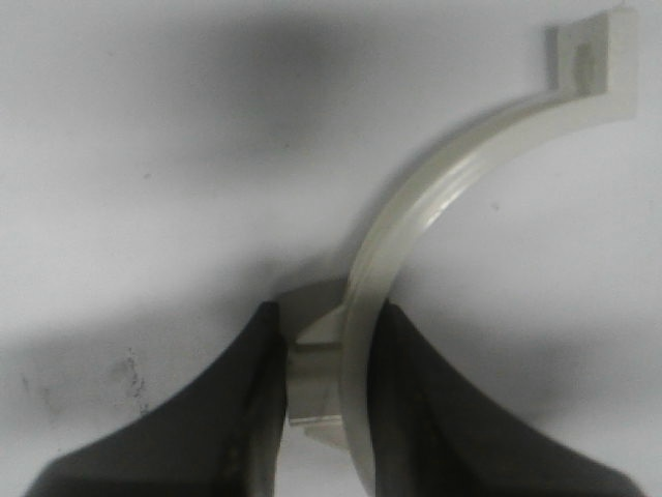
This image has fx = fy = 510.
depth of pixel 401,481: 89 millimetres
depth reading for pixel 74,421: 122 millimetres
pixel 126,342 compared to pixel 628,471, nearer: pixel 126,342
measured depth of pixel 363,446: 122 millimetres
